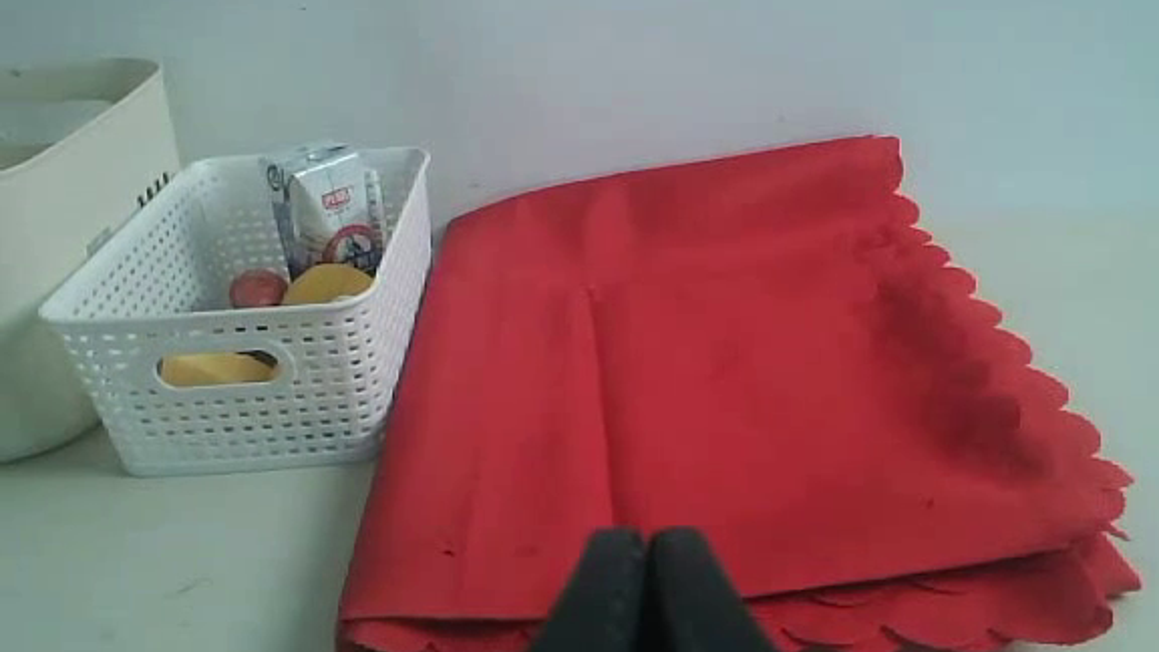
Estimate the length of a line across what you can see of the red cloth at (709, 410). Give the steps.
Actual size ≈ 31.0 cm
Edges: (388, 434), (1058, 385)
Size in pixels = sqrt((1058 - 388)^2 + (434 - 385)^2) = 672 px
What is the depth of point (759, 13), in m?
0.626
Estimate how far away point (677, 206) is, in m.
0.645
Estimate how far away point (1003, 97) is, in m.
0.650
